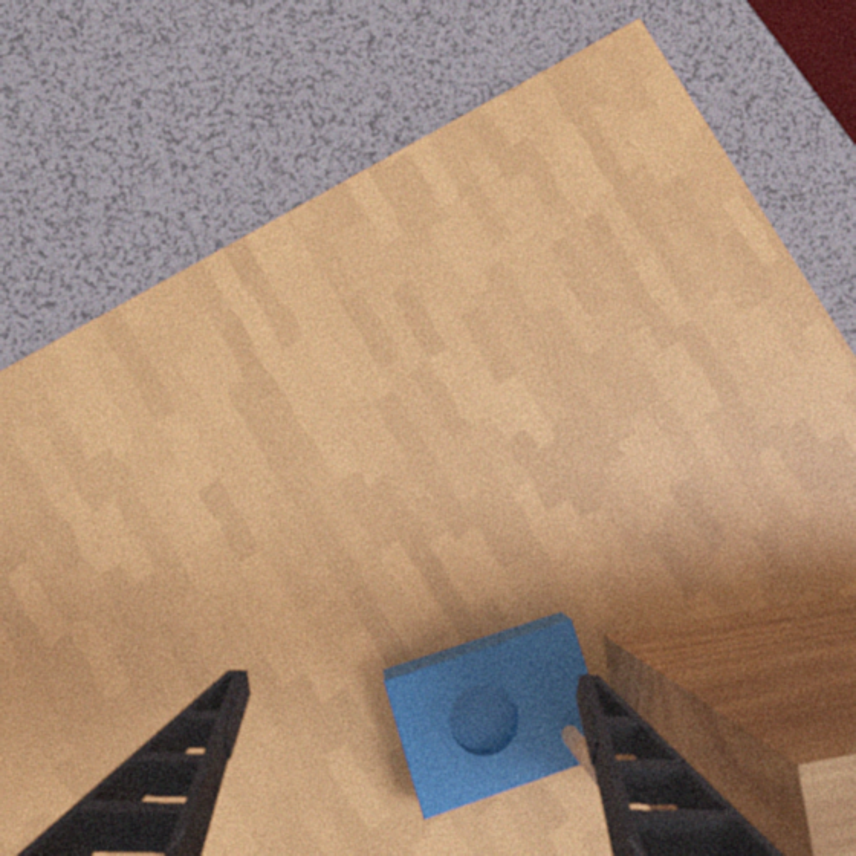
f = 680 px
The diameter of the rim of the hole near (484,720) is 0.022 m.
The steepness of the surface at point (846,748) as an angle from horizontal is 89 degrees.
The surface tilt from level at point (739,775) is 90 degrees.
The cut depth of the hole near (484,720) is 0.005 m.
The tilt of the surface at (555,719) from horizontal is 0 degrees.
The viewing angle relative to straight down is 6 degrees.
